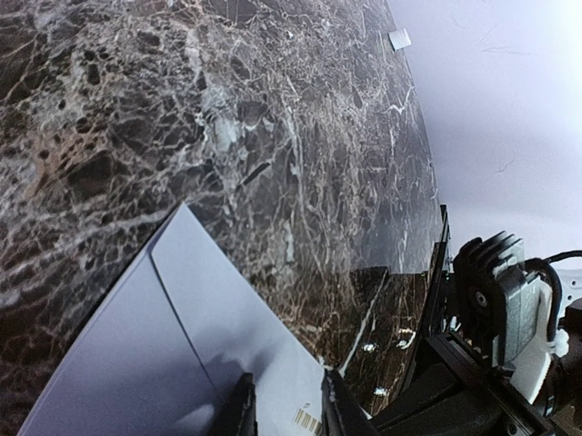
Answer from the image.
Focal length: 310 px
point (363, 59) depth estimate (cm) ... 22.6
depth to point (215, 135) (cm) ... 9.5
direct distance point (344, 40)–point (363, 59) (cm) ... 3.5
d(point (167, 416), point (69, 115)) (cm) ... 8.1
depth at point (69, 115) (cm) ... 5.8
